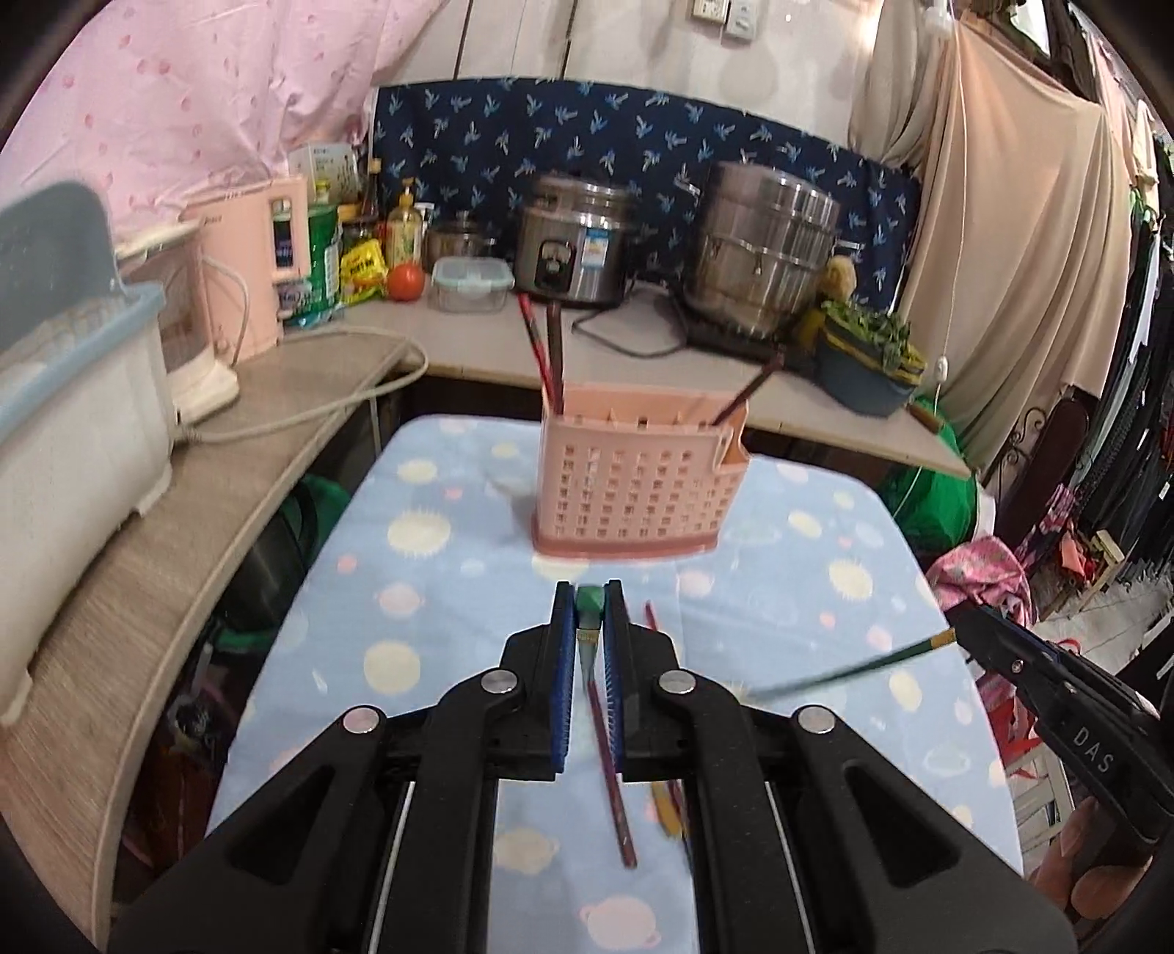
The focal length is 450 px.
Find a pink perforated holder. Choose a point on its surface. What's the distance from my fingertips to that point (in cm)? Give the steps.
Where the fingertips would meet: pixel (587, 593), depth ≈ 13.1 cm
Pink perforated holder: pixel (637, 475), depth ≈ 36.7 cm
Forward = object depth - fingertip depth = 36.7 - 13.1 = 23.6 cm
Right of the fingertips ≈ 4.1 cm
Down from the fingertips ≈ -3.5 cm
Total distance = √(forward² + right² + down²) = √(23.6² + 4.1² + (-3.5)²) = 24.2 cm
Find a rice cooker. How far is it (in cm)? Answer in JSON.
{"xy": [577, 223], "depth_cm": 74.9}
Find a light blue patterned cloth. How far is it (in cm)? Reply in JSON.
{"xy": [413, 597], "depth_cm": 35.3}
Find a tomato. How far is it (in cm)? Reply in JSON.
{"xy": [405, 279], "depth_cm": 76.2}
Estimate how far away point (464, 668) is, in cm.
31.0
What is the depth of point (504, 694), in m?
0.072
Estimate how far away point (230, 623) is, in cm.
41.6
